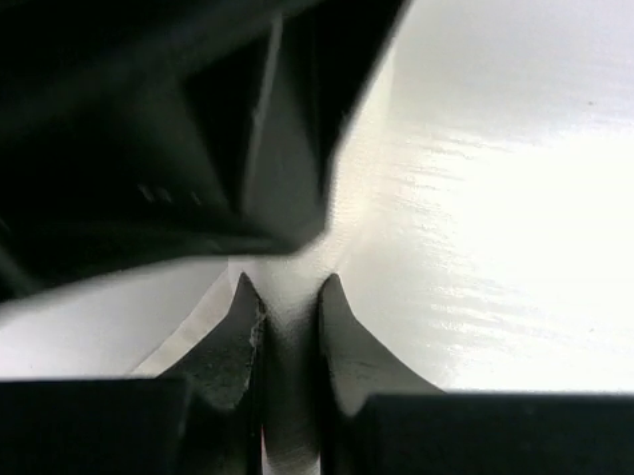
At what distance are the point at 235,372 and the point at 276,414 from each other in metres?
0.038

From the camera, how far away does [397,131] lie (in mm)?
158

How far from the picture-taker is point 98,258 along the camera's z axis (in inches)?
2.67

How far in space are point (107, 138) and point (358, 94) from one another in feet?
0.137

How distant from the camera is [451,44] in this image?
0.513 feet

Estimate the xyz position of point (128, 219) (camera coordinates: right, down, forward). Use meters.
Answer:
(-0.027, -0.003, 0.074)

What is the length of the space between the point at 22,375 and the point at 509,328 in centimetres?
15.8

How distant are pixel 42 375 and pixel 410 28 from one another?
0.164 m

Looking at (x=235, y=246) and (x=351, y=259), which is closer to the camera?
(x=235, y=246)

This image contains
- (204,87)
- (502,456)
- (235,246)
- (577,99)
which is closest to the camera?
(502,456)

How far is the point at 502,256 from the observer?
15.4 cm

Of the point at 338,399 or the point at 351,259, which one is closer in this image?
the point at 338,399

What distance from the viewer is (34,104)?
0.041 meters

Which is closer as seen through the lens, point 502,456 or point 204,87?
point 502,456

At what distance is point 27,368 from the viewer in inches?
6.83

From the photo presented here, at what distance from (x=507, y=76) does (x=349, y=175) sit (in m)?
0.055

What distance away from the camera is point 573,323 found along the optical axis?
151mm

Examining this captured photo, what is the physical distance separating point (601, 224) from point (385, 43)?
4.13 inches

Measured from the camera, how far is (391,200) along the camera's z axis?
0.519ft

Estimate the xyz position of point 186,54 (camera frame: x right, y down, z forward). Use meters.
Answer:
(-0.012, -0.017, 0.047)

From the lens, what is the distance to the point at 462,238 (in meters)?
0.155

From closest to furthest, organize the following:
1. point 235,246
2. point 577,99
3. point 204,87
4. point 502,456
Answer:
point 502,456
point 204,87
point 235,246
point 577,99

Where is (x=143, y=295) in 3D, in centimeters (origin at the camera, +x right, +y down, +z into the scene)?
(-5.6, 1.9, 16.8)
